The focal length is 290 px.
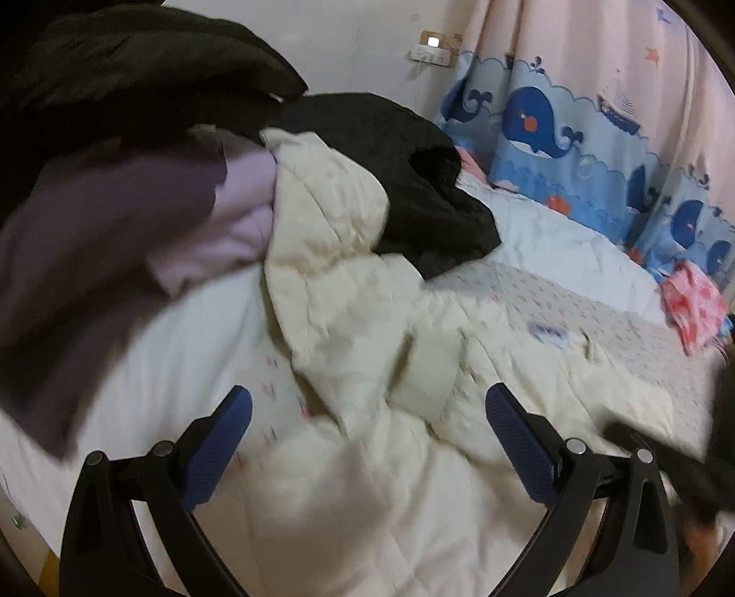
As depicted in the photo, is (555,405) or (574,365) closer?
(555,405)

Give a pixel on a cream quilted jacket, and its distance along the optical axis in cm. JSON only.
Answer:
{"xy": [367, 485], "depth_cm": 18.4}

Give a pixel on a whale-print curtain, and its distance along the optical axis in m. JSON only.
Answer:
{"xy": [575, 151], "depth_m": 0.660}

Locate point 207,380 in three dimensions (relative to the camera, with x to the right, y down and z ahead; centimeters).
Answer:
(-12.8, 6.5, 19.7)

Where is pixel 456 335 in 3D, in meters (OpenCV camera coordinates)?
(0.102, 0.042, 0.314)

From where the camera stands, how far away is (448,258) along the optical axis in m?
0.467

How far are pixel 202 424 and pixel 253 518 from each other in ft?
0.444

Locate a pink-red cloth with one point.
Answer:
(696,309)

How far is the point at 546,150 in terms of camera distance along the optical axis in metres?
0.700

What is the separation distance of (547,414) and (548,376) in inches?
2.23

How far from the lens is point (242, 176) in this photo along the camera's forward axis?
192 mm

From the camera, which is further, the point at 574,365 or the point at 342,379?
the point at 574,365

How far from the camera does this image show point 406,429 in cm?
22.6

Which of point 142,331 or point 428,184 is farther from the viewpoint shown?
point 428,184

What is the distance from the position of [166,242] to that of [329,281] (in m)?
0.173

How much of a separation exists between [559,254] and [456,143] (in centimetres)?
53.5

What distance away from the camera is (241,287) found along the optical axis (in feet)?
0.787

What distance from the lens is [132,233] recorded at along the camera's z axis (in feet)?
0.372

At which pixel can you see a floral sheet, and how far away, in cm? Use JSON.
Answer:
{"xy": [575, 304], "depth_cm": 47.9}

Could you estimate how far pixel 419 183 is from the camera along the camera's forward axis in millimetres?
362

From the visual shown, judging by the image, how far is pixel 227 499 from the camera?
0.151 meters
